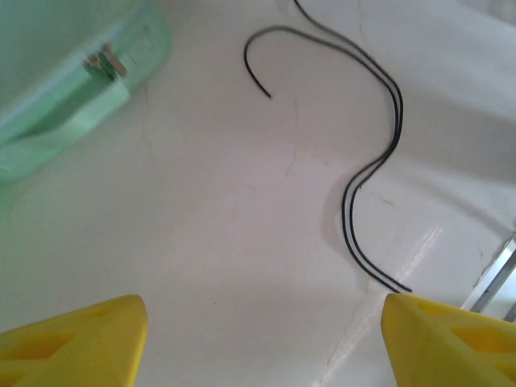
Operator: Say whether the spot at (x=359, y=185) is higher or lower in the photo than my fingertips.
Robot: higher
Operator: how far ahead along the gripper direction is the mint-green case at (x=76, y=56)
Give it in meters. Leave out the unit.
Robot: 0.214
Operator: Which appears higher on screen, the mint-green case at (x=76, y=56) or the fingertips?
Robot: the mint-green case at (x=76, y=56)
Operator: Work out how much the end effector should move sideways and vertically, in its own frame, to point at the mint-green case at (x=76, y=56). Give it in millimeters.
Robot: left 155 and up 62
